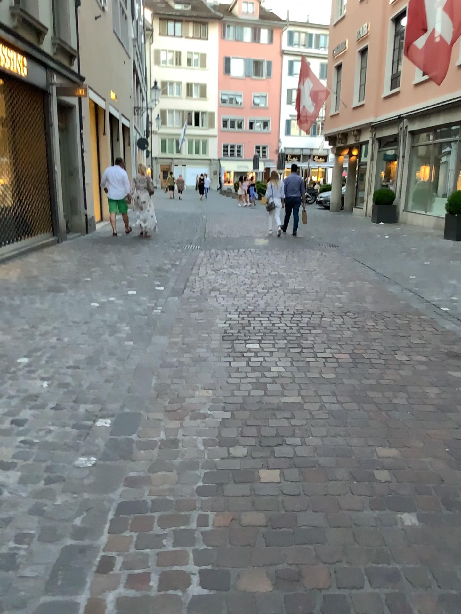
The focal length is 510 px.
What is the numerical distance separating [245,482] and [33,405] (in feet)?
4.70

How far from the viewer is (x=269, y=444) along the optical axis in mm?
2545

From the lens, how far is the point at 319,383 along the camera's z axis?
3.31 metres

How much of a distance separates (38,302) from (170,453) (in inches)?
118

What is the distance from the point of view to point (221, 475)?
2271mm

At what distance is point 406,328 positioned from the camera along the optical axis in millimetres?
4574

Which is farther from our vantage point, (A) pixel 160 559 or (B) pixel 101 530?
(B) pixel 101 530

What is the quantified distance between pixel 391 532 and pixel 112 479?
3.86ft

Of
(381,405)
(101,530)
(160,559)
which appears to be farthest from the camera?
(381,405)

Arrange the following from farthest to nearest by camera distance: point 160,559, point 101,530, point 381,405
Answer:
point 381,405, point 101,530, point 160,559

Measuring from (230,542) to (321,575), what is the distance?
0.35m

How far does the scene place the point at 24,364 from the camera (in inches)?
139

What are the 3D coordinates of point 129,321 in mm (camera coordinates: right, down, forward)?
(-900, 191, 4598)

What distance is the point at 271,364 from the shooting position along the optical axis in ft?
12.0

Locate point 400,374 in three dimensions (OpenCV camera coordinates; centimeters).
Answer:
(116, 50, 347)

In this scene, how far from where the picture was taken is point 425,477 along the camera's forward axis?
2227mm

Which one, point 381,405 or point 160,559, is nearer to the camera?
point 160,559

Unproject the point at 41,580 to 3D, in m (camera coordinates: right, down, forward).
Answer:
(-0.62, 0.93, 1.69)

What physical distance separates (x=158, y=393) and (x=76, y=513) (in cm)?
120

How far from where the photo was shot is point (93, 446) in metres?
2.55

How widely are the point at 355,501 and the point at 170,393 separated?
57.2 inches

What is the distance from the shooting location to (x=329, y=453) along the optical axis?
244 cm

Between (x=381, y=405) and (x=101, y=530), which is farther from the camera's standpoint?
(x=381, y=405)
